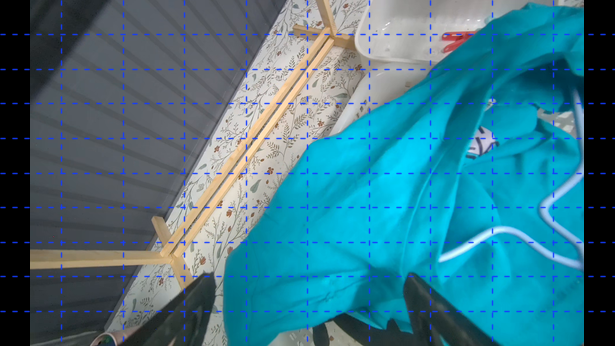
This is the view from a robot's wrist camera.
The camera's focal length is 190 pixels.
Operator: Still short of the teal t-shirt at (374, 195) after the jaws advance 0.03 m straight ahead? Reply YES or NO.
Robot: YES
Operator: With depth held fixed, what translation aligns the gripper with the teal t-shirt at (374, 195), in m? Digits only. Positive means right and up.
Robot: [0.045, 0.016]
